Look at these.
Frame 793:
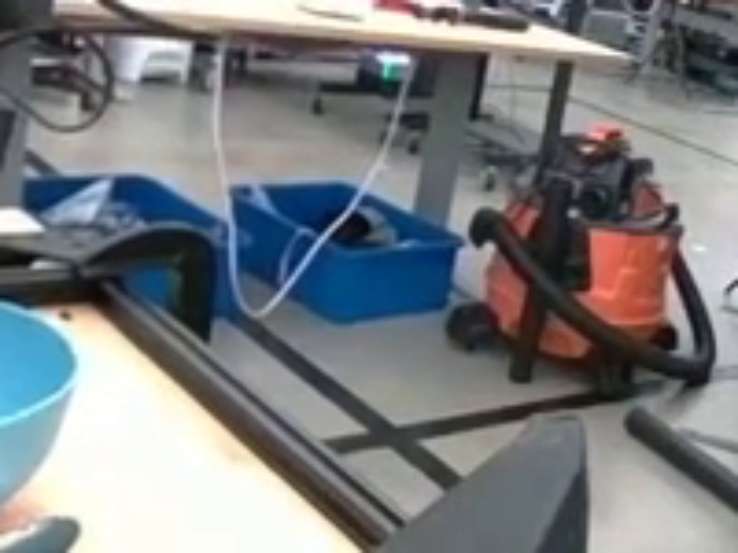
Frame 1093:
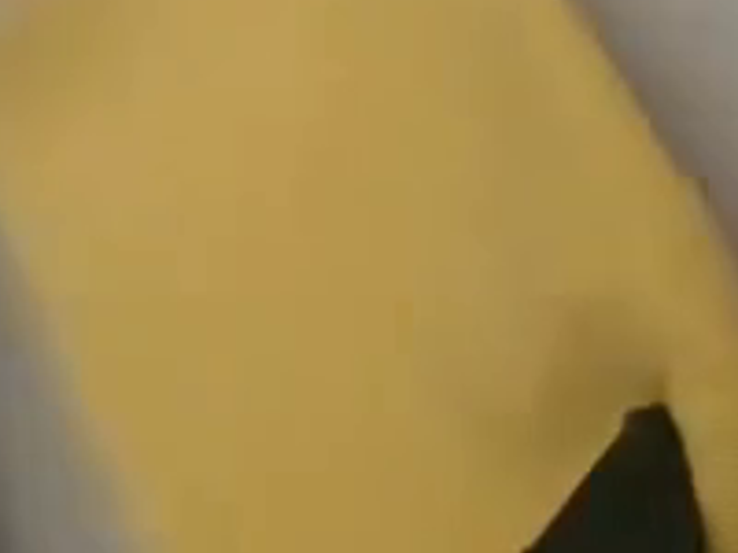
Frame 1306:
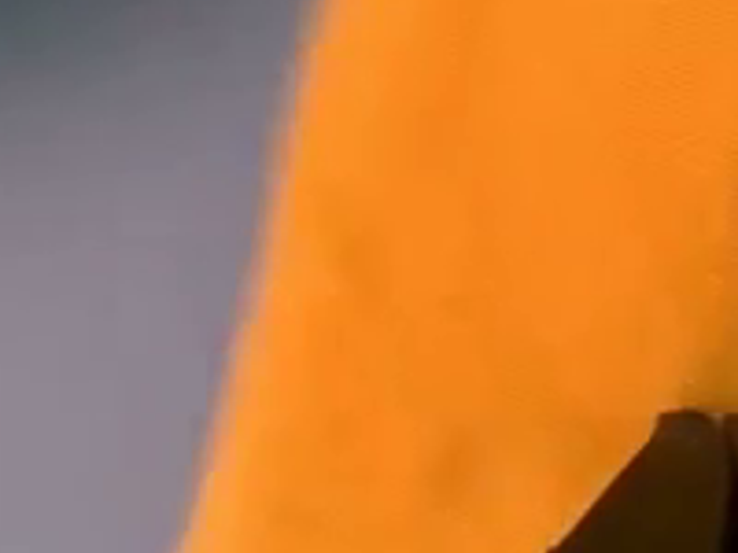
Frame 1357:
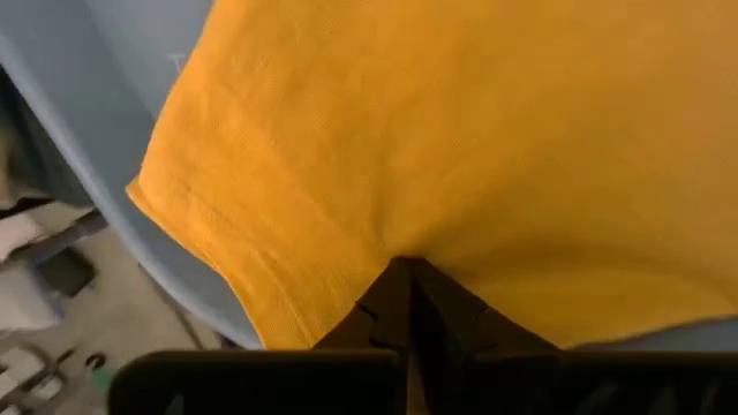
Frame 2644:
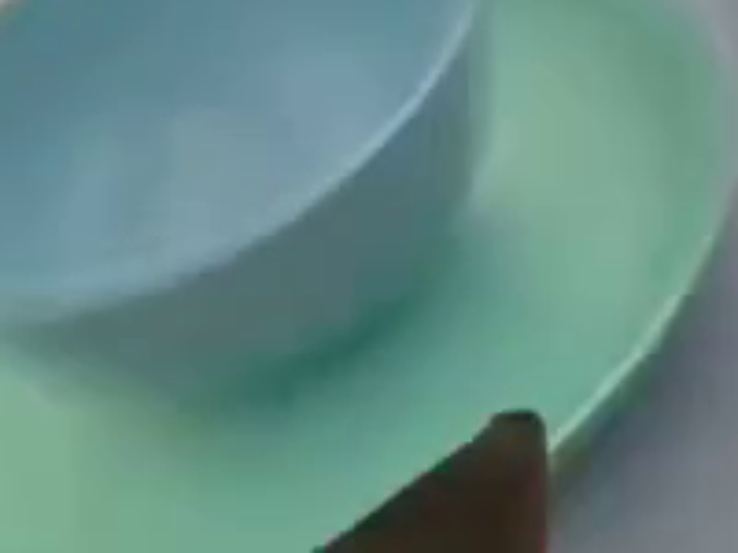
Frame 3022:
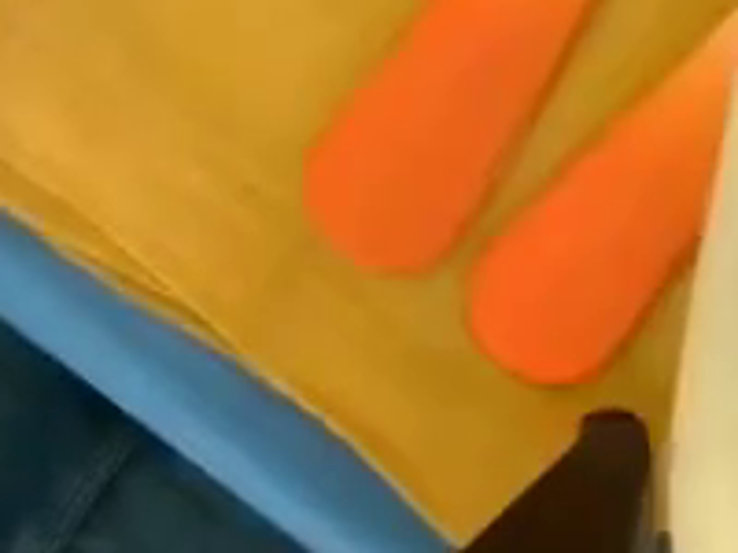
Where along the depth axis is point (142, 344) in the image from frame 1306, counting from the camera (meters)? roughly 0.15 metres
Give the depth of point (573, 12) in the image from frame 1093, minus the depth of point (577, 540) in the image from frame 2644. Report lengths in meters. -0.07 metres
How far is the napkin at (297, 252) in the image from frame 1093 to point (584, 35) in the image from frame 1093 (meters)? roughly 0.06 metres
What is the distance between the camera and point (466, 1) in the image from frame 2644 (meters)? roughly 0.26 metres
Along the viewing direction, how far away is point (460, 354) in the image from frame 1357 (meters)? roughly 0.06 metres
